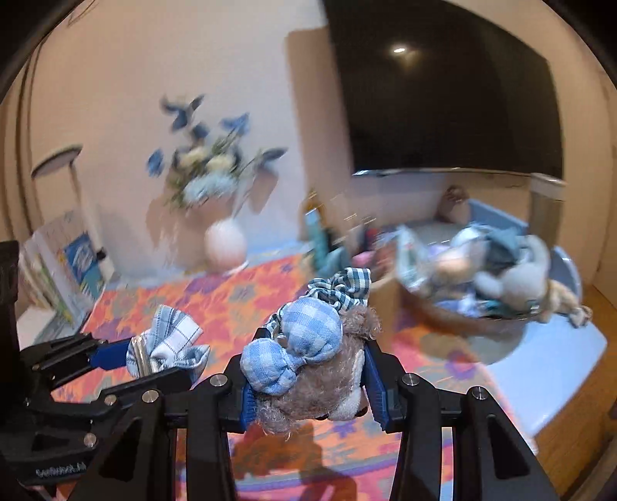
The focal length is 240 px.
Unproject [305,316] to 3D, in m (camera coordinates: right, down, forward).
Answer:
(-0.002, 0.018, 0.095)

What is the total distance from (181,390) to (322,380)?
77 mm

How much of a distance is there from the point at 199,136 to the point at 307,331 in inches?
21.51

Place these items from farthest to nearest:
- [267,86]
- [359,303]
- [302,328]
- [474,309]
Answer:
[267,86]
[474,309]
[359,303]
[302,328]

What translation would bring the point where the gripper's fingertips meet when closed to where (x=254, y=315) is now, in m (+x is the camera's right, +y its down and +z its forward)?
(-0.092, 0.031, 0.243)

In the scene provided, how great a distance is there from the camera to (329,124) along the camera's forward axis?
1.590ft

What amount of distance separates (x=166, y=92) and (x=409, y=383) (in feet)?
2.275

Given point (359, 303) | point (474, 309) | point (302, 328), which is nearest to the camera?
point (302, 328)

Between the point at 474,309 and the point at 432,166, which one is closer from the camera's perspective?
the point at 474,309

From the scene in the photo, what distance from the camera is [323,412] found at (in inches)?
3.59

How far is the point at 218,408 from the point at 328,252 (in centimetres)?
18.9

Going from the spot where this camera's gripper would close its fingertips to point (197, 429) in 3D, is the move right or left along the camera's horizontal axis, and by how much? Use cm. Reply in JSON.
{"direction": "left", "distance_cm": 3.4}

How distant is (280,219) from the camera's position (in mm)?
590

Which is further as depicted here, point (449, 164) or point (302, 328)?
point (449, 164)

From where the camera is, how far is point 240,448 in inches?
7.24

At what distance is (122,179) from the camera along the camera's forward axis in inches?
18.09

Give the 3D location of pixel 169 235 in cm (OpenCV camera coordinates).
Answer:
(-38.6, -10.3, 56.4)

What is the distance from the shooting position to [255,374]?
0.266 feet

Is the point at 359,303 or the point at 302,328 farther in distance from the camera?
the point at 359,303

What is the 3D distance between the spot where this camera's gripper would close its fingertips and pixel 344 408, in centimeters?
4.5

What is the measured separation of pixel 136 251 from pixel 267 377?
0.702 metres

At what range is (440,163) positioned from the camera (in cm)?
45.7

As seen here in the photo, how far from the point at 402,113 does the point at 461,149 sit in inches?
7.13

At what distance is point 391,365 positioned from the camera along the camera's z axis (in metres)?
0.087

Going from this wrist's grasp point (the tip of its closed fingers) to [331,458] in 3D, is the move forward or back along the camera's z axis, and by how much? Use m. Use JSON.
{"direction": "forward", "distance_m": 0.039}

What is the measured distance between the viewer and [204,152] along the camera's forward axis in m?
0.409

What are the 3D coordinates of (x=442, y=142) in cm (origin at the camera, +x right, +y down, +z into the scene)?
(30.5, -30.5, 43.2)
